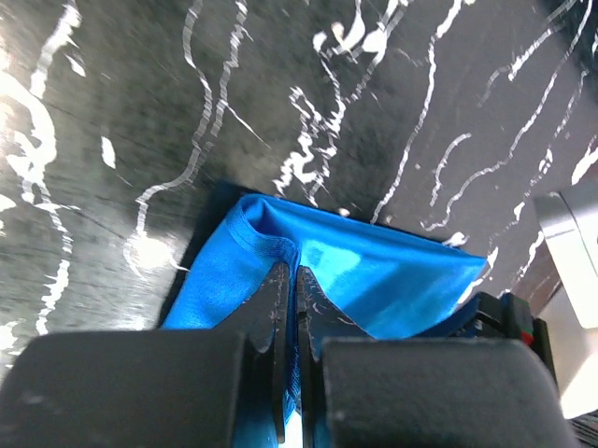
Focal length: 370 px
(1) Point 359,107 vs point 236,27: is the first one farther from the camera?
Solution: yes
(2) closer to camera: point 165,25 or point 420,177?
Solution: point 165,25
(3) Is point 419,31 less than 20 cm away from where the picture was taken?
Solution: yes
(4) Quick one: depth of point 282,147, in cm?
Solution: around 14.9 cm
